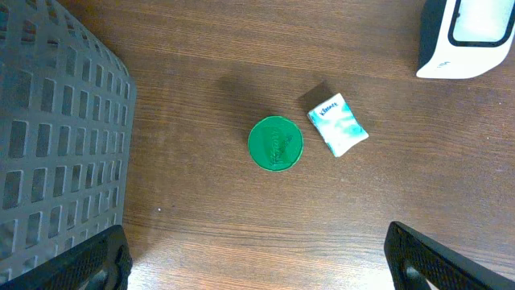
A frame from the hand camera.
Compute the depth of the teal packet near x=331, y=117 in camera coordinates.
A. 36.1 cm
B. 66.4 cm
A
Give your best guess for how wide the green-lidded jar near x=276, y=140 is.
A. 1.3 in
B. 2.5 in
B
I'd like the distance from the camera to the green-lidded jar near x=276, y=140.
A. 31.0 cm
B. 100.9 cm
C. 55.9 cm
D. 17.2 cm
A
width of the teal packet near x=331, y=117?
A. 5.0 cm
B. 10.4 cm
A
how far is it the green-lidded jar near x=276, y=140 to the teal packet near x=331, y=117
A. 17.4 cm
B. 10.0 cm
B
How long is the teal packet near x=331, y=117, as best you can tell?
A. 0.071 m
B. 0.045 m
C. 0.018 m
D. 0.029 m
A
